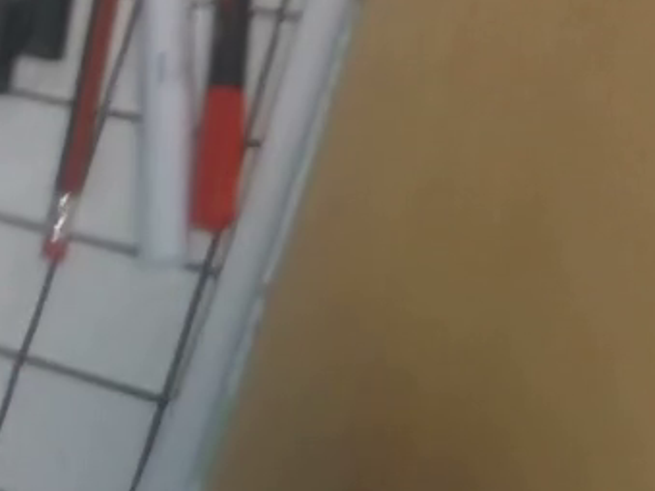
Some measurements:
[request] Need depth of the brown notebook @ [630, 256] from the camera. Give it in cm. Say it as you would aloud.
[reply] Twenty-seven centimetres.
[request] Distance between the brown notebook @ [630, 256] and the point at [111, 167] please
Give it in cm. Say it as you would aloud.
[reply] Sixteen centimetres.
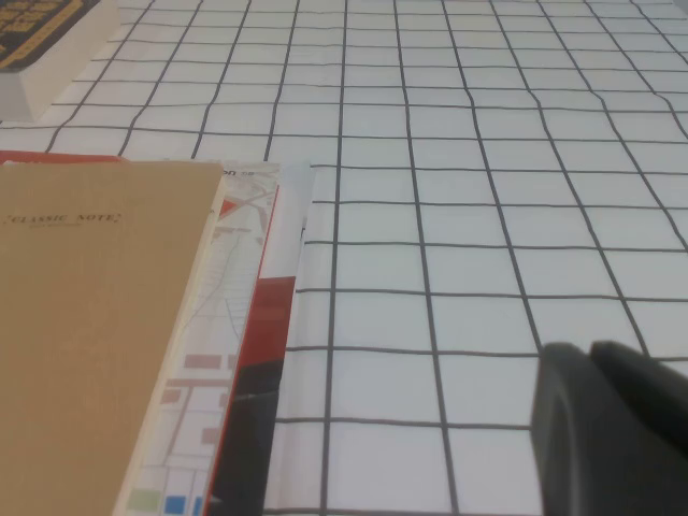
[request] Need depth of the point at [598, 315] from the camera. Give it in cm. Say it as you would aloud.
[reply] Thirty centimetres.
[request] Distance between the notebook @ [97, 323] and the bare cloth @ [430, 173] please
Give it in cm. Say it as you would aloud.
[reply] Twenty-two centimetres.
